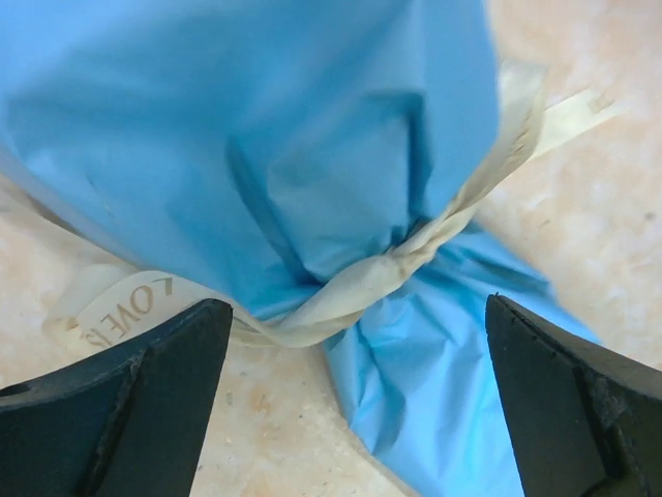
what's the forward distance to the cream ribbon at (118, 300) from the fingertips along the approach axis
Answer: 0.029 m
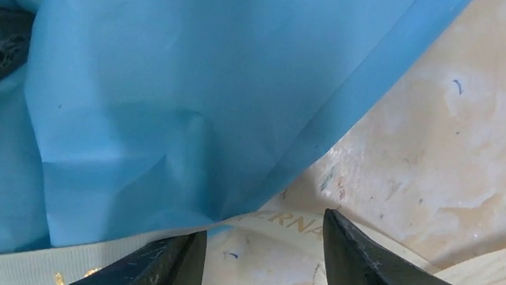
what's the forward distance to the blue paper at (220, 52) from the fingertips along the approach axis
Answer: 0.010 m
